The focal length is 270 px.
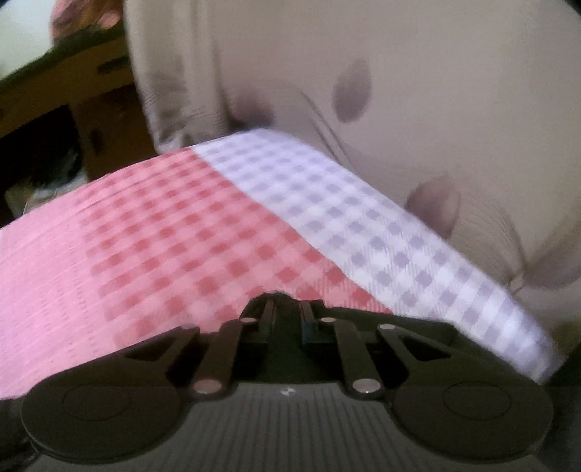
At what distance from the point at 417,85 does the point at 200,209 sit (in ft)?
0.80

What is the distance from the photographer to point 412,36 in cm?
18.3

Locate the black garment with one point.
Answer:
[286,305]

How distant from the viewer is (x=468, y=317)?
0.17 meters

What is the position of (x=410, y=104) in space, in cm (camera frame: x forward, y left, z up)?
(23.1, -12.1, 14.7)

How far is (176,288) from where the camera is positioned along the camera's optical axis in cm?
18.2

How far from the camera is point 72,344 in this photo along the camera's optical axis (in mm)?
138

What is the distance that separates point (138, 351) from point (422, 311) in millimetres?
180

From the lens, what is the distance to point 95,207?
23.7cm

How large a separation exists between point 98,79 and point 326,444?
816 mm

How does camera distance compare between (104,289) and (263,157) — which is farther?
(263,157)

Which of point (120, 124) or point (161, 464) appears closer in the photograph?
point (161, 464)

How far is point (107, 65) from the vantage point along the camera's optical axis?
1.507ft

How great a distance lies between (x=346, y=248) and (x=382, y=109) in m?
0.17

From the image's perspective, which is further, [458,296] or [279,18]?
[279,18]

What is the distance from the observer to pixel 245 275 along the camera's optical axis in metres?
0.19

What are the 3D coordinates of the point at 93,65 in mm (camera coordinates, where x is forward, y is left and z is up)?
(438, 506, 466)

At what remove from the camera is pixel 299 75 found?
1.041ft
